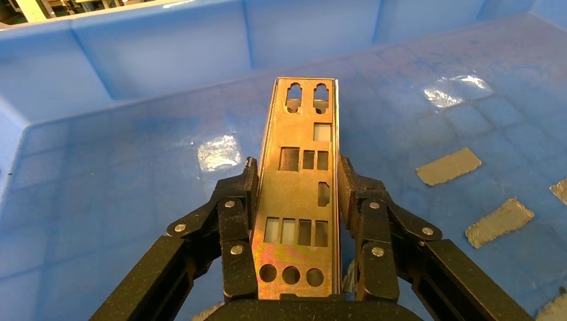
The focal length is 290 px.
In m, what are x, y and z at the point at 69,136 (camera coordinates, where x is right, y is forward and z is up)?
(-0.191, 0.256, 0.024)

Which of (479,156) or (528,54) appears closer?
(479,156)

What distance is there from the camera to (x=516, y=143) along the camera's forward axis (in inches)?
8.82

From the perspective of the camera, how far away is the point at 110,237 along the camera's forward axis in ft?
0.63

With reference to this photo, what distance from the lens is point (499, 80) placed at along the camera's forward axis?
0.893 ft

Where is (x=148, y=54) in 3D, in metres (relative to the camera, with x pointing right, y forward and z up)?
(-0.118, 0.252, 0.095)

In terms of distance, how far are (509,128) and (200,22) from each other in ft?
0.89

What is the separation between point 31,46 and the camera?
0.724 ft

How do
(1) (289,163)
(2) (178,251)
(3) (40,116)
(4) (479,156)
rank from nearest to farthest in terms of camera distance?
(2) (178,251) < (1) (289,163) < (4) (479,156) < (3) (40,116)

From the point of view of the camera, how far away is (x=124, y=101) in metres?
0.28

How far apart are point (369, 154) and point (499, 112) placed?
0.12 meters

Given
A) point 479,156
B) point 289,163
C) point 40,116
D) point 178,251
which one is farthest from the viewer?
point 40,116

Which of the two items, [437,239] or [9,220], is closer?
[437,239]

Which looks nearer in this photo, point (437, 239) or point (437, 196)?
point (437, 239)

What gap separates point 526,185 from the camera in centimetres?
20.0

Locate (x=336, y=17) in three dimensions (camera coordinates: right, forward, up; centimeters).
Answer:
(5.1, 28.0, 14.1)

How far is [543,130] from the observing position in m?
0.23

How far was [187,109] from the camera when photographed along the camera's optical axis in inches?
10.64

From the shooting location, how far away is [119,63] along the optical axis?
0.25 m

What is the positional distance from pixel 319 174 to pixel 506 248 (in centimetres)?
12.2

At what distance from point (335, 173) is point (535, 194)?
0.474ft

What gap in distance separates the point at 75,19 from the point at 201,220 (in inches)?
8.45

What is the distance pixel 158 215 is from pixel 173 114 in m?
0.11
